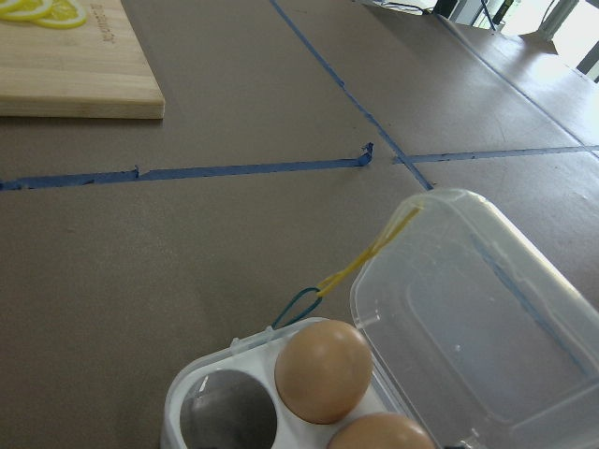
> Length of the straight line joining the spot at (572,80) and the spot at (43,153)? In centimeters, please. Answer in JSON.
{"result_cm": 104.2}
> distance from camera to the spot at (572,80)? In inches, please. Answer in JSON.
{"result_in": 37.2}
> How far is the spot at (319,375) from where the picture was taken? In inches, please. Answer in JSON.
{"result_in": 7.4}
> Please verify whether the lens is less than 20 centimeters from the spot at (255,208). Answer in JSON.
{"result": false}
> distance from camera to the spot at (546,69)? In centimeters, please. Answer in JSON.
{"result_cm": 93.3}
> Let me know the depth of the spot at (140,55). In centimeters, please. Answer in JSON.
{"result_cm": 37.7}
